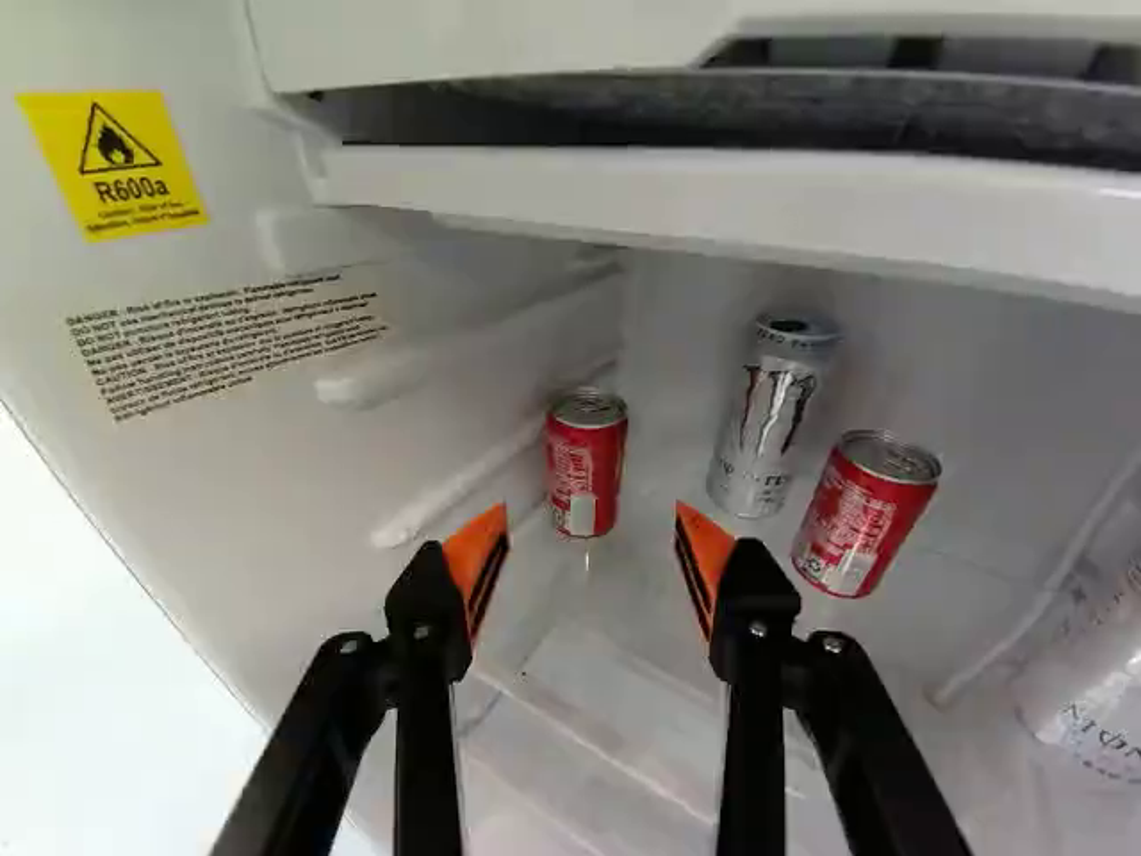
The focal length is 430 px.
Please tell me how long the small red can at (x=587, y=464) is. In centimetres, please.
Looks like 11 centimetres.
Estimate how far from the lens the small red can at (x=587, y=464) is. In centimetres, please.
The small red can at (x=587, y=464) sits about 28 centimetres away.
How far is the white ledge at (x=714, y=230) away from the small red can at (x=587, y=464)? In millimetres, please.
I get 204 millimetres.
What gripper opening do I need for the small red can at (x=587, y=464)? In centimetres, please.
Probably around 5 centimetres.
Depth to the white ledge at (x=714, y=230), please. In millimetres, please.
Roughly 92 millimetres.
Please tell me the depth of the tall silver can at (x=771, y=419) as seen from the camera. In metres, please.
Roughly 0.29 metres from the viewpoint.
